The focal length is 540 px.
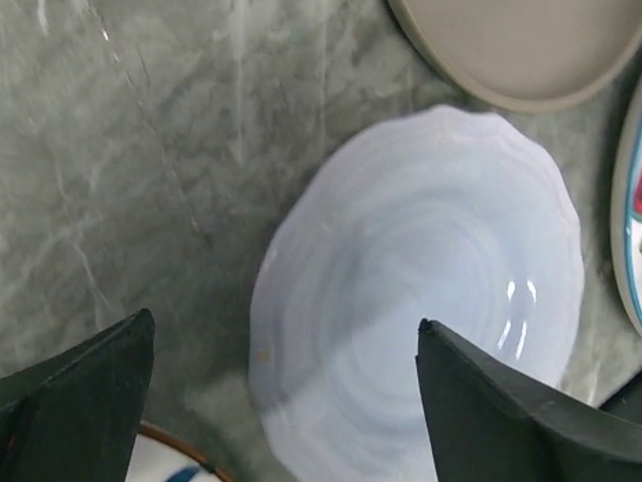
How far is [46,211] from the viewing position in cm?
14.6

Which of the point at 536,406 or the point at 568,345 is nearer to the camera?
the point at 536,406

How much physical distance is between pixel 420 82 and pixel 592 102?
0.095m

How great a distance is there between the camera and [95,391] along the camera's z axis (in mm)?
107

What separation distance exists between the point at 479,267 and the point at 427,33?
0.306 ft

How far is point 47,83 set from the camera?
14.2cm

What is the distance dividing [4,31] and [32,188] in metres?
0.040

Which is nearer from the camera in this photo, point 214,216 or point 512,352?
point 214,216

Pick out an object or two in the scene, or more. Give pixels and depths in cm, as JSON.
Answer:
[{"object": "scalloped plate", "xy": [419, 304], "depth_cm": 21.1}]

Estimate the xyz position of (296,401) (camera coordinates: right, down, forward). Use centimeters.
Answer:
(-0.9, 5.6, 18.7)

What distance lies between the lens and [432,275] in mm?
213

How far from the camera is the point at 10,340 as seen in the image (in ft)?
0.481

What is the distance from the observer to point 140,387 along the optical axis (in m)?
0.136

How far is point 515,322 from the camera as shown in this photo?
0.231m

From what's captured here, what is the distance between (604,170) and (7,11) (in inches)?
9.52

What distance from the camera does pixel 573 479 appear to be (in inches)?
2.42

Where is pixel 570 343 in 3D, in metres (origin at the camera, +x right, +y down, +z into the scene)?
(0.107, 0.044, 0.232)

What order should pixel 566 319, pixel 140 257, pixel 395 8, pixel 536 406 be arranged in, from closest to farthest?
pixel 536 406 < pixel 140 257 < pixel 395 8 < pixel 566 319
